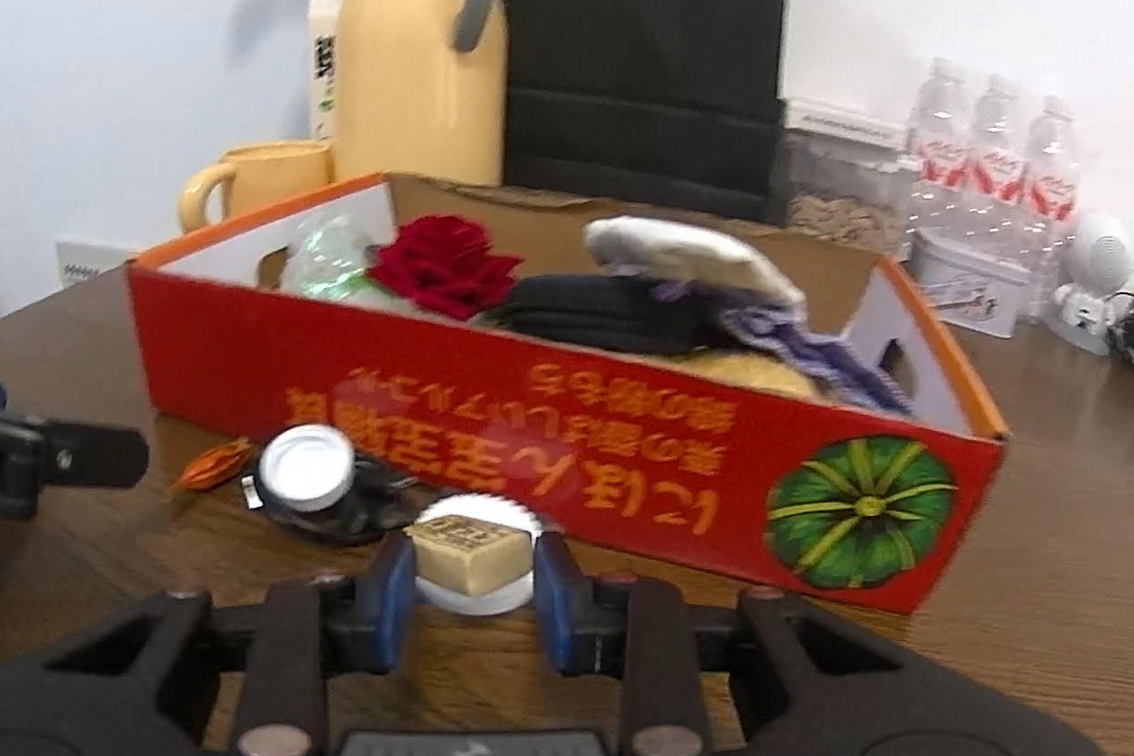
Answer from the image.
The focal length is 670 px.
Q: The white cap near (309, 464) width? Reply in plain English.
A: About 3.1 centimeters across.
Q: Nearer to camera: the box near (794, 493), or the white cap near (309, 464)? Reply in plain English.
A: Closer: the box
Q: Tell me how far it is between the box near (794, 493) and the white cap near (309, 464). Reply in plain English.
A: Around 15.5 centimeters, point to point.
